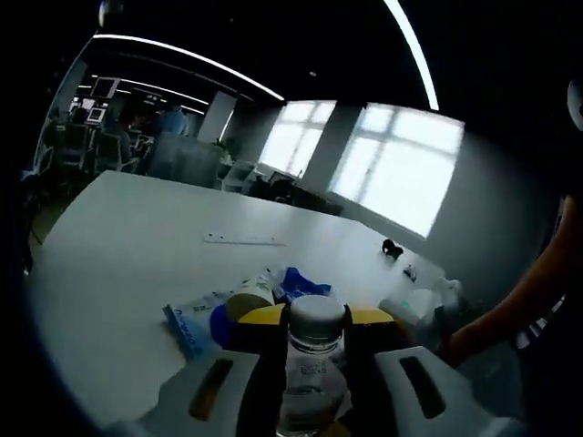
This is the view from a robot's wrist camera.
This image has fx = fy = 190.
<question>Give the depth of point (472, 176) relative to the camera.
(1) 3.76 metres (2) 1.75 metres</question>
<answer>(2)</answer>
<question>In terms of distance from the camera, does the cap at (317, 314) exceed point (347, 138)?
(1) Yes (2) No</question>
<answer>(2)</answer>
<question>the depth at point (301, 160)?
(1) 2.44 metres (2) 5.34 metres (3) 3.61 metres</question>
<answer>(3)</answer>
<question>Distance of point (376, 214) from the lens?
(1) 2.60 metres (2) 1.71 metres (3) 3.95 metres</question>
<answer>(1)</answer>
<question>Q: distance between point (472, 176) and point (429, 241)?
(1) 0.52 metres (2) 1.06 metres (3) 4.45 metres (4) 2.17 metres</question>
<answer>(2)</answer>
